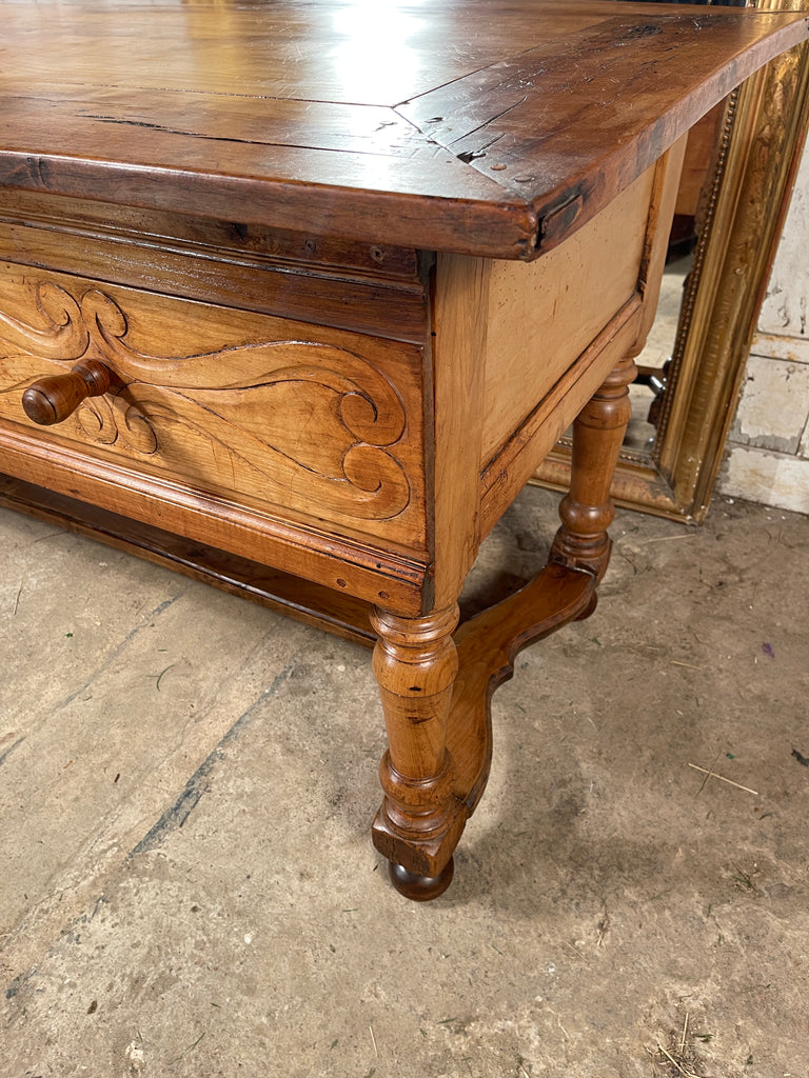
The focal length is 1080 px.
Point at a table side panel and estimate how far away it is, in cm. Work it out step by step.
Pixel: (557, 308)
Endpoints: (480, 463), (653, 168)
Span in pixels = √((653 - 480)² + (463 - 168)²) = 342 px
Real span ≈ 36.8 cm
Distance = focal length · real span / span in pixels = 1080 · 36.8 / 342 = 116.2 cm
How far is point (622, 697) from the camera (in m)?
1.654
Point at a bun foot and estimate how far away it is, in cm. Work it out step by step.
Pixel: (420, 883)
Endpoints: (391, 881), (451, 882)
Span in pixels = √((451 - 391)² + (882 - 881)²) = 60 px
Real span ≈ 7.6 cm
Distance = focal length · real span / span in pixels = 1080 · 7.6 / 60 = 136.8 cm
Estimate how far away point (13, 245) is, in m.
1.084
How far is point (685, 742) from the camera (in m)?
1.581
